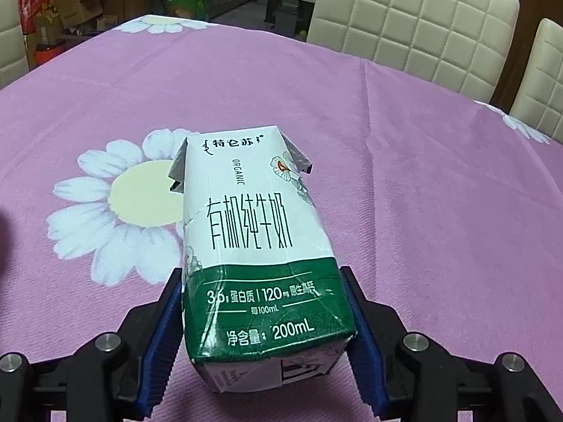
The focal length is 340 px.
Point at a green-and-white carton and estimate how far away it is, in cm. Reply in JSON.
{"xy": [267, 311], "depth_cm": 9.0}
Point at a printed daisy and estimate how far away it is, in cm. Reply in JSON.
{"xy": [124, 214], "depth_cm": 19.1}
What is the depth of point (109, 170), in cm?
21.6
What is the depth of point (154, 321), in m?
0.09
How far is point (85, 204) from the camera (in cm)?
19.1
